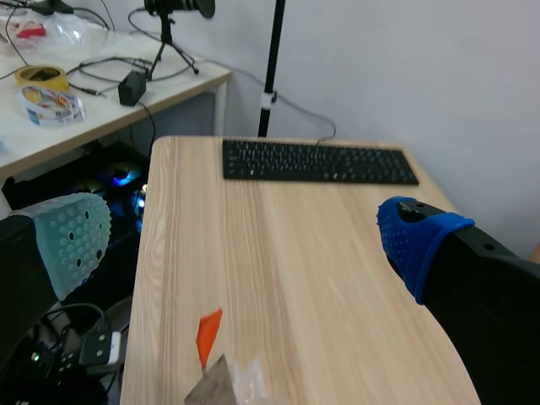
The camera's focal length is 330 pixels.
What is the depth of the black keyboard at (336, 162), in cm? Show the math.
Real size ≈ 40.5 cm
Edges: (223, 158), (410, 166)
Apparent size = √((410 - 223)² + (166 - 158)²) = 187 px
Depth = focal length × real size / apparent size = 330 × 40.5 / 187 = 71.5 cm
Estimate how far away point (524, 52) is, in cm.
59.8
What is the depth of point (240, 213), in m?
0.568
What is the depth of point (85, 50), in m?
0.942
